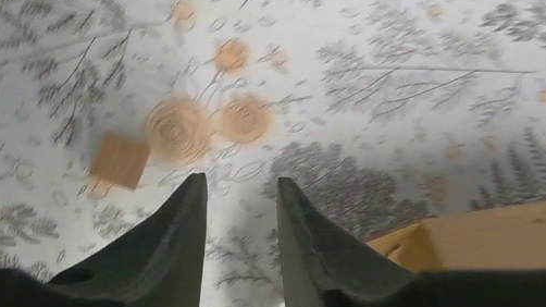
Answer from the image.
For a narrow frame that holds only half the photo, right or left, which half should go in so the small brown block near column 119, row 163 is included?
Answer: Left
Pulling the small brown block near column 119, row 163 toward the side edge of the photo it's farthest from: right or left?
Answer: Right
